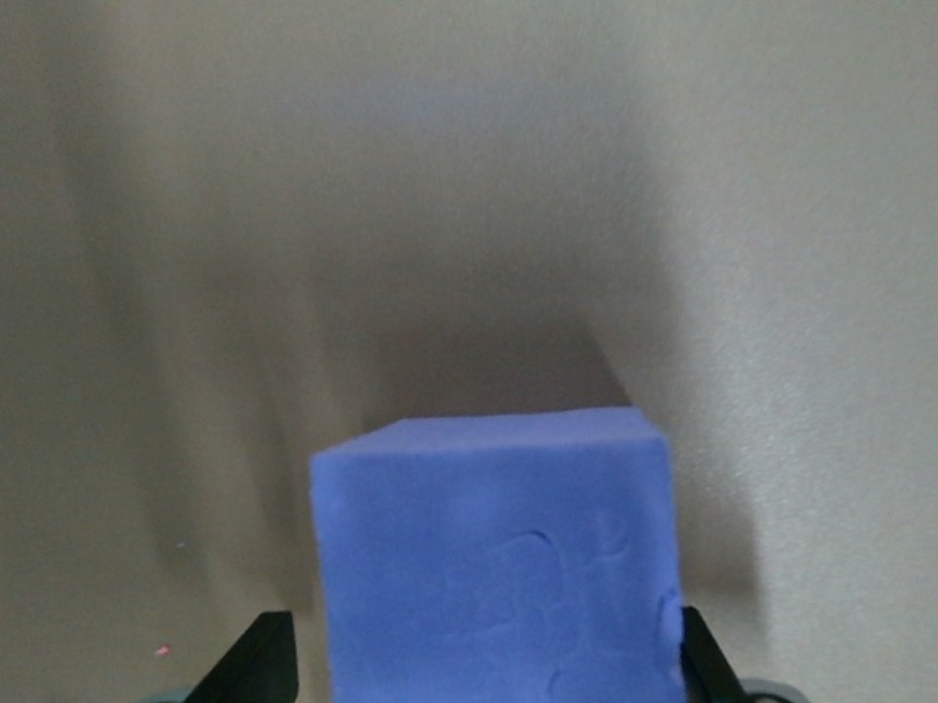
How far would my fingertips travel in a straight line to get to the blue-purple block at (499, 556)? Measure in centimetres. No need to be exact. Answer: 7 cm
